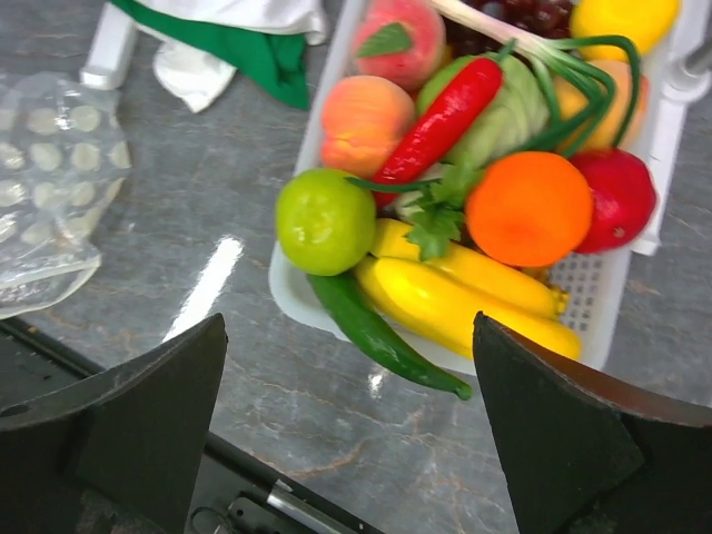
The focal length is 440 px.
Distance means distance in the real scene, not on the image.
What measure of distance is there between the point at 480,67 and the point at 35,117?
0.459 metres

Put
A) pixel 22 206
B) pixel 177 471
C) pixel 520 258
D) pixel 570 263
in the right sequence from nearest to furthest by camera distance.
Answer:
1. pixel 177 471
2. pixel 520 258
3. pixel 570 263
4. pixel 22 206

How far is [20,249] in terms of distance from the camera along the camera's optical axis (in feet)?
1.462

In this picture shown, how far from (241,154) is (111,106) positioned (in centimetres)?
15.2

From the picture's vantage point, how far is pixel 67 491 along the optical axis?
0.219 ft

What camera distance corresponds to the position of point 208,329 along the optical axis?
0.437 feet

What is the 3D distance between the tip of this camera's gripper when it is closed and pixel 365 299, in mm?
164

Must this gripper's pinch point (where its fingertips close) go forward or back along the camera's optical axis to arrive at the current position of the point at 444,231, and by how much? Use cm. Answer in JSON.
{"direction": "forward", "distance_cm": 13.2}

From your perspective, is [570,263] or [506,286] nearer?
[506,286]

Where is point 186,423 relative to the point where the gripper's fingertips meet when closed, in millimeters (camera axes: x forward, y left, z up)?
(-36, 42, -20)

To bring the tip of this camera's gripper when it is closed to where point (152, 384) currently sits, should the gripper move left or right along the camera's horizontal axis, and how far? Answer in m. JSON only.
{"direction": "left", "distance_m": 0.042}

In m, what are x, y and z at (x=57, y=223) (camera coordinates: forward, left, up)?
(0.448, 0.309, 0.047)

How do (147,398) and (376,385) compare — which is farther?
(376,385)

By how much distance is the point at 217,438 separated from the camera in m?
0.426

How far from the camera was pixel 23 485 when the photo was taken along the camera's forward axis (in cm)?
5.9

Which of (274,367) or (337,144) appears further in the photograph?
(274,367)

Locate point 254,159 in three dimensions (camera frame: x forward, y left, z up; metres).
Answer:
(0.455, 0.104, 0.114)

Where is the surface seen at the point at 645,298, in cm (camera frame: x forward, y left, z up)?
(43.6, -29.5, -3.1)

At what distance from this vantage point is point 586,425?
7.7 centimetres

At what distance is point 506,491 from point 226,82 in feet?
1.634

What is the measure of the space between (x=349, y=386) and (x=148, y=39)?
0.429 m

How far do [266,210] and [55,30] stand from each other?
0.313m

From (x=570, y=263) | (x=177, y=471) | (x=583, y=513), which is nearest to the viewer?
(x=583, y=513)

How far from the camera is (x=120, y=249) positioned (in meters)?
0.445

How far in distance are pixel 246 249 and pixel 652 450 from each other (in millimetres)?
415

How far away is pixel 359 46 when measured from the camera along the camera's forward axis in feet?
1.088

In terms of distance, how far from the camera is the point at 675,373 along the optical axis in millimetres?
428
